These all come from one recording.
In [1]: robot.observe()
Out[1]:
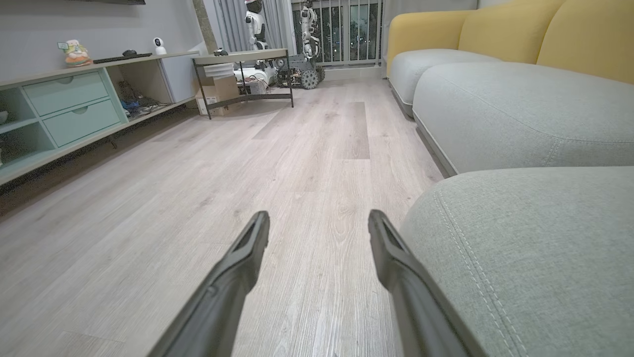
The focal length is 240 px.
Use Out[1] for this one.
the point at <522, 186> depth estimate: 12.0 inches
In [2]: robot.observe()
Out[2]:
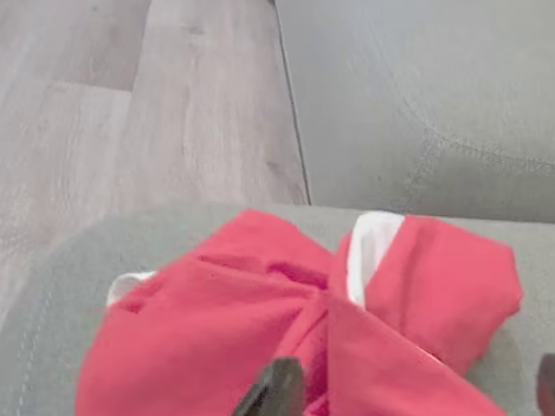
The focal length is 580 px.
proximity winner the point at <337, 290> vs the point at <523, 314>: the point at <337, 290>
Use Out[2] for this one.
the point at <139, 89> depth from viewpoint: 49.2 inches
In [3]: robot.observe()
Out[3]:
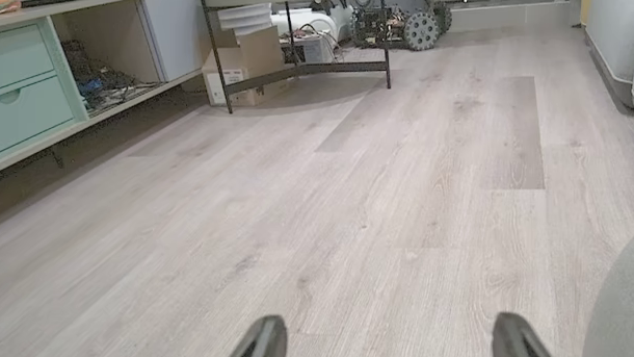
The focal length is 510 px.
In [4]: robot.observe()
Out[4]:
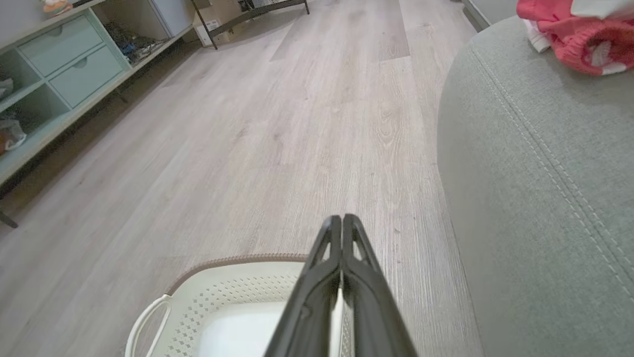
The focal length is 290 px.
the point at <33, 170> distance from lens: 62.6 inches
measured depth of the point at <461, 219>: 14.2 inches
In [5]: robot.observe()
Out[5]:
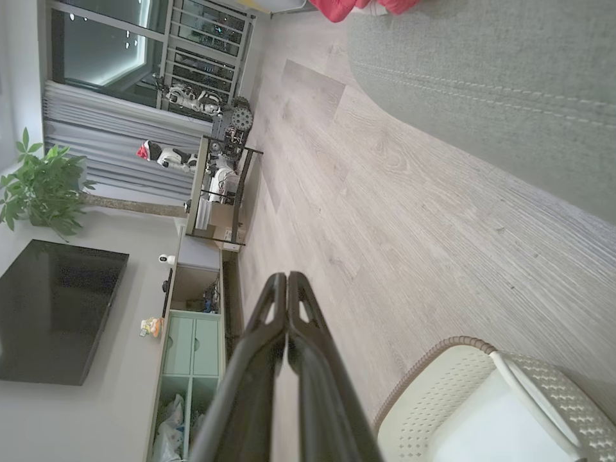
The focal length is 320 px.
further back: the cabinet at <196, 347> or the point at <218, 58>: the point at <218, 58>
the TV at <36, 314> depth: 79.1 inches
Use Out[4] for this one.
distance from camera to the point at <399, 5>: 70.2 inches
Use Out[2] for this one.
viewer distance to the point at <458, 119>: 23.2 inches
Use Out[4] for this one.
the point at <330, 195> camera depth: 30.3 inches
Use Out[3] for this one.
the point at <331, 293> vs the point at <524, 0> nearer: the point at <331, 293>
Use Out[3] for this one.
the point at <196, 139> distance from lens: 86.4 inches
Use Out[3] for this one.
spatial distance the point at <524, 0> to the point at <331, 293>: 136.7 inches
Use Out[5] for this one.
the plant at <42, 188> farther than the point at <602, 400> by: 103.2 inches
